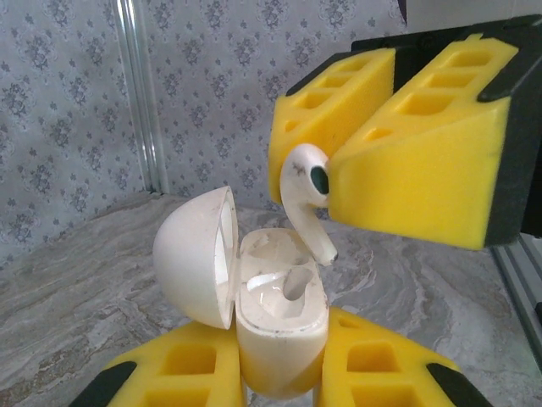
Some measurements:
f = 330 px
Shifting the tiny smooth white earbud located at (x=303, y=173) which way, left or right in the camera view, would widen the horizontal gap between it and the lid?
Right
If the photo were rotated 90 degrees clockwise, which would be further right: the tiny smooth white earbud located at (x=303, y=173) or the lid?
The tiny smooth white earbud
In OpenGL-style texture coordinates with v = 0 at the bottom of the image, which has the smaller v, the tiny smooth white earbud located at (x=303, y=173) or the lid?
The lid
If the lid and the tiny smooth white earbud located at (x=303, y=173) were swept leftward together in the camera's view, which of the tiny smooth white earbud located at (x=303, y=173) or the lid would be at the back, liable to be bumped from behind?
The tiny smooth white earbud
